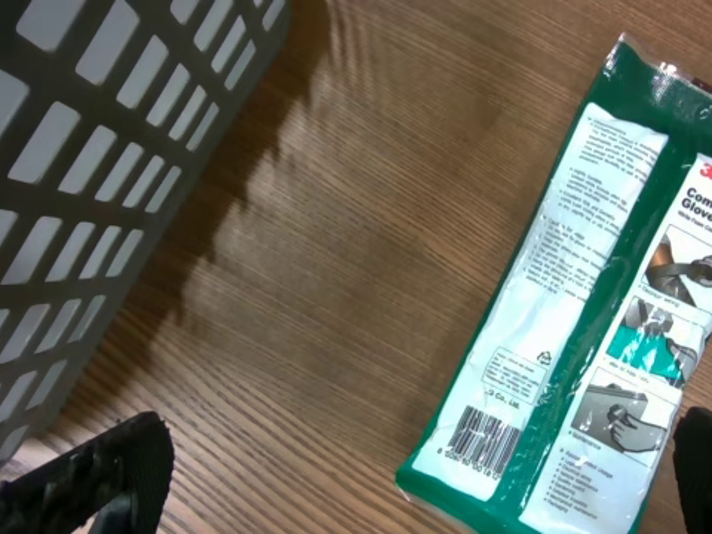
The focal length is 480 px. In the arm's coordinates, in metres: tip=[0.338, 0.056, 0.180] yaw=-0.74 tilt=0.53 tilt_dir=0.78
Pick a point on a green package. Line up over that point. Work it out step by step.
Green package: pixel (533, 460)
Going straight down, the gripper lands at: (412, 349)
Error right in the picture ~ 0.069 m
Error up in the picture ~ -0.060 m
Picture right, in the arm's axes = (cos(yaw), sin(yaw)) = (cos(-0.74), sin(-0.74)) = (0.738, -0.674)
Picture up, in the arm's axes = (-sin(yaw), cos(yaw)) = (0.674, 0.738)
Move = error right * picture right + error up * picture up = 0.069 * (0.738, -0.674) + (-0.060) * (0.674, 0.738) = (0.010, -0.091) m
Target = tip + move = (0.338, 0.056) + (0.010, -0.091) = (0.348, -0.035) m
Length of the move = sqrt(0.010**2 + (-0.091)**2) = 0.092 m
Lined up already (within 0.02 m)? 0.092 >= 0.02, so no
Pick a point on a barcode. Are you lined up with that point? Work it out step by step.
Barcode: pixel (484, 439)
Going straight down, the gripper lands at: (412, 349)
Error right in the picture ~ 0.041 m
Error up in the picture ~ -0.048 m
Picture right, in the arm's axes = (cos(yaw), sin(yaw)) = (cos(-0.74), sin(-0.74)) = (0.738, -0.674)
Picture up, in the arm's axes = (-sin(yaw), cos(yaw)) = (0.674, 0.738)
Move = error right * picture right + error up * picture up = 0.041 * (0.738, -0.674) + (-0.048) * (0.674, 0.738) = (-0.002, -0.063) m
Target = tip + move = (0.338, 0.056) + (-0.002, -0.063) = (0.336, -0.007) m
Length of the move = sqrt((-0.002)**2 + (-0.063)**2) = 0.063 m
Lined up (within 0.02 m)? 0.063 >= 0.02, so no
